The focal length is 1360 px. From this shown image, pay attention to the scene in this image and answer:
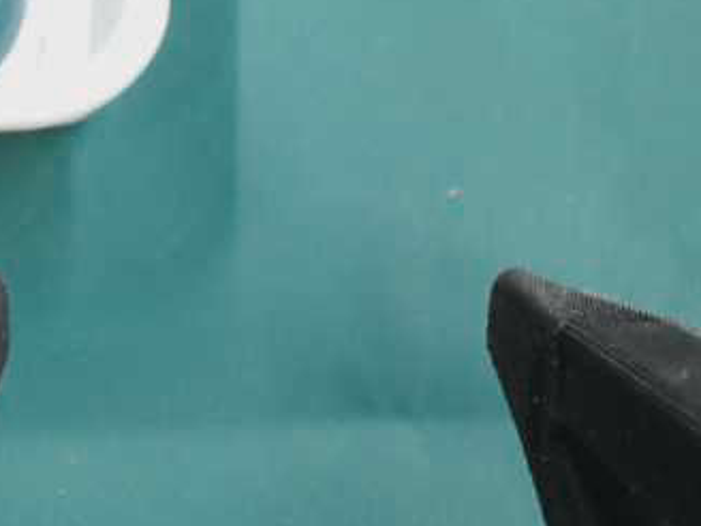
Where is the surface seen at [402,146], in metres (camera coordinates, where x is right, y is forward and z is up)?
(0.013, 0.344, 0.029)

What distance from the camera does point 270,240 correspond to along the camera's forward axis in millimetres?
333

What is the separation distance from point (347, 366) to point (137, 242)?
61 millimetres

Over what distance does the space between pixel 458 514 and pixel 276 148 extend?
0.103 meters

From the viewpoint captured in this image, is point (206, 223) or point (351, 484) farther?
point (206, 223)

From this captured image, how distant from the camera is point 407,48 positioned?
358mm

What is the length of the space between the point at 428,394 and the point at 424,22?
0.343 feet

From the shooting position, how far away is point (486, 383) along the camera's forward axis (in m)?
0.316

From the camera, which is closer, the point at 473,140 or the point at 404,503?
the point at 404,503

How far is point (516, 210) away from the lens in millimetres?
336

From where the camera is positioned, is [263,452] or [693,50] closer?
[263,452]

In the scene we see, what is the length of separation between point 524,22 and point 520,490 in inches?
4.98

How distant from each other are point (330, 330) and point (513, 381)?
0.541ft

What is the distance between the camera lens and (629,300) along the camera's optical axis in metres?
0.325

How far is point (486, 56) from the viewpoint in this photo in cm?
35.7

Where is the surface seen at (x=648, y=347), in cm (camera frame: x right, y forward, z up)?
(2.8, 13.0, -0.8)

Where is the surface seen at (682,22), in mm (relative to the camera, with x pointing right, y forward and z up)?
(85, 360, 62)

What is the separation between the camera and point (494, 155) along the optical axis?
0.343 meters

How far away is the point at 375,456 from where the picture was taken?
1.010 feet

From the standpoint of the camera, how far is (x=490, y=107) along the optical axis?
0.349m
